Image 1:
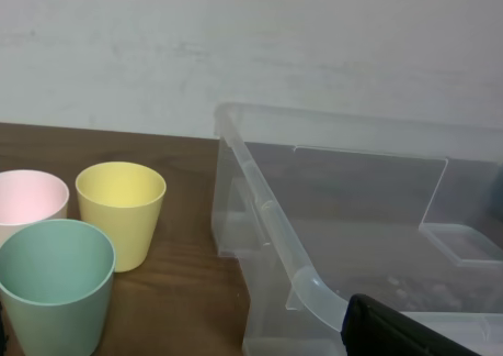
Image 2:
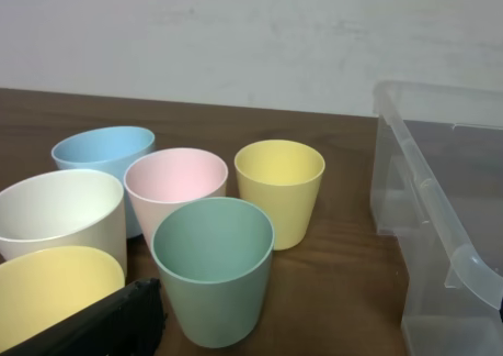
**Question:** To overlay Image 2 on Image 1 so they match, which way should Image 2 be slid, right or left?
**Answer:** Left

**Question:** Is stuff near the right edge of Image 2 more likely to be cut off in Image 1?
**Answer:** No

